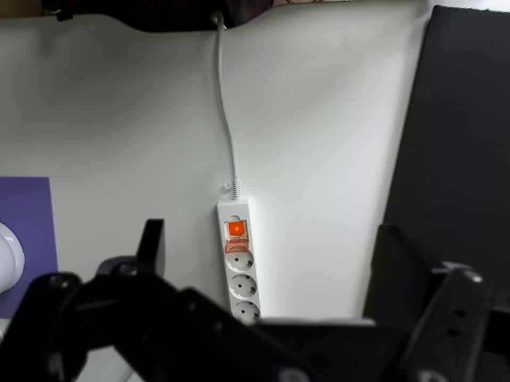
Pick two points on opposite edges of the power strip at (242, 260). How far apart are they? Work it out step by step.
True size: about 4.4 cm
Edges: (224, 263), (254, 259)
Size in the image = sqrt((254 - 224)^2 + (263 - 259)^2) = 30 px
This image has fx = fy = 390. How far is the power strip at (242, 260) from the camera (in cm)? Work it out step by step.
Depth = focal length * true size / size in the image = 390 * 4.4 / 30 = 57.2 cm
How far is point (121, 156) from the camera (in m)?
0.607
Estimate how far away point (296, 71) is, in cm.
53.9
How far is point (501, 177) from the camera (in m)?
0.508
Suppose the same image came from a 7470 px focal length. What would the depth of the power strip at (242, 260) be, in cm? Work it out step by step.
Depth = focal length * true size / size in the image = 7470 * 4.4 / 30 = 1095.6 cm
